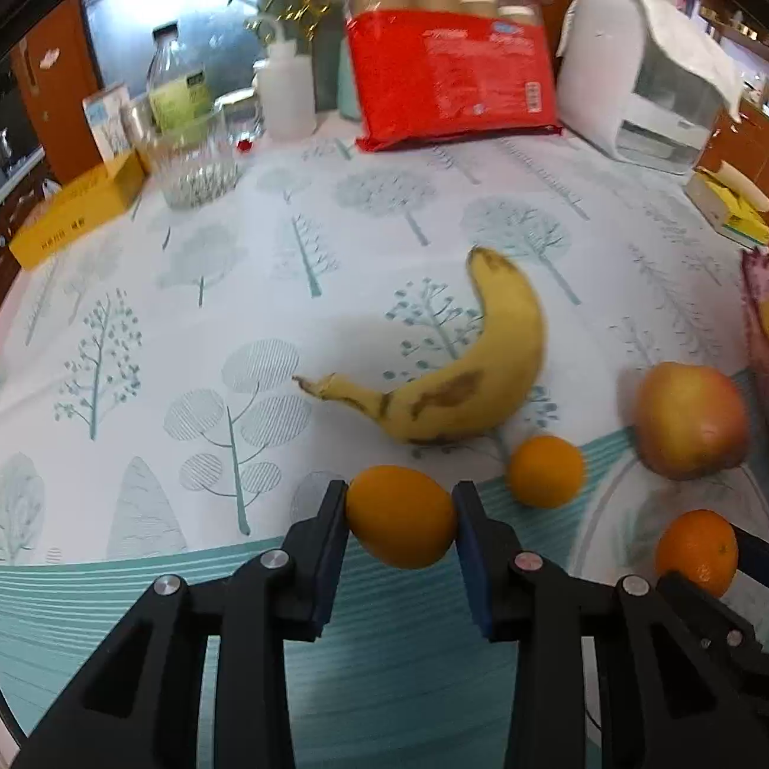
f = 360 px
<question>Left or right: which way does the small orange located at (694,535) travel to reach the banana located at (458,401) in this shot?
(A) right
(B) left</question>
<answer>B</answer>
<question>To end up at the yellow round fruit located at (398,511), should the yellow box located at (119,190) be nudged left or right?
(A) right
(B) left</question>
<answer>A</answer>
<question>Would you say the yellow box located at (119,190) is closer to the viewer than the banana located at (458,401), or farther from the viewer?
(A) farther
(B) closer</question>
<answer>A</answer>
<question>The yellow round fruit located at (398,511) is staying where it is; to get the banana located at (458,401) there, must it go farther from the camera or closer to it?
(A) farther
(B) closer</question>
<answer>B</answer>
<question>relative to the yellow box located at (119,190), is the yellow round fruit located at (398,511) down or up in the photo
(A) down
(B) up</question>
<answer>A</answer>
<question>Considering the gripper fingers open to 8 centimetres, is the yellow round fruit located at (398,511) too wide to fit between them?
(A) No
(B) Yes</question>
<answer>A</answer>
